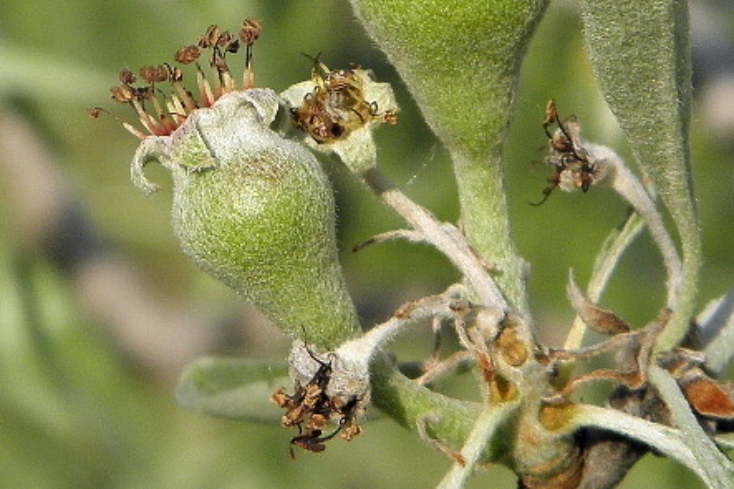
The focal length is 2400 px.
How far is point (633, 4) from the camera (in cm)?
15.9
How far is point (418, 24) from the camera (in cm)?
16.4
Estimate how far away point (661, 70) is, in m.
0.163
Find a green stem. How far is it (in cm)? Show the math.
Position in the image: (491, 221)
Opposite edges: (469, 151), (524, 317)
Apparent size = √((524 − 469)² + (317 − 151)²) = 175 px
Real size ≈ 1.3 cm
Distance = focal length × real size ÷ apparent size = 2400 × 1.3 ÷ 175 = 17.8 cm
